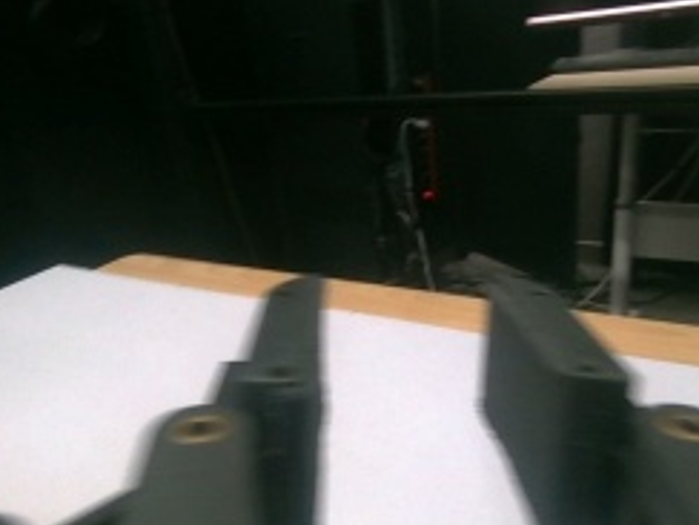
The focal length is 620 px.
From this vantage point, how far off is the surface at 230,147, in centimetres? Format: JSON
Answer:
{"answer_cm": 168}
How far are the surface at 591,153 and the surface at 113,164 from each other, in centimetres? Format: JSON
Answer:
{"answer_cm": 144}
Could you check if the surface at 113,164 is closer to the camera than 89 centimetres? Format: JSON
Answer:
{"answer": false}
Is the surface at 104,55 more than 50 centimetres from where the picture was taken? Format: JSON
Answer:
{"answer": true}
Could you work out the distance between the surface at 373,73 and the surface at 104,55, in centimetres? Format: JSON
Answer:
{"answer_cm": 75}
